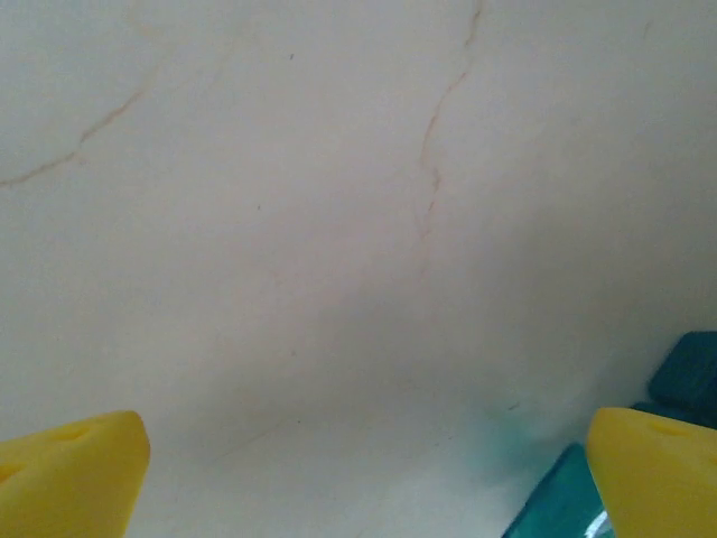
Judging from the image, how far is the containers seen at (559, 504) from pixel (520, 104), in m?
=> 0.13
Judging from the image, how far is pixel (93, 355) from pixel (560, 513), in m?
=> 0.15
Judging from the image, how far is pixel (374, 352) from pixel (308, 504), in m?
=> 0.05
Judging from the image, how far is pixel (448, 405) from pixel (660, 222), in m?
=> 0.09
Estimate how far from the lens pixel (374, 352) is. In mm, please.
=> 142
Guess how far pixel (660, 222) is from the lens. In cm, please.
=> 15
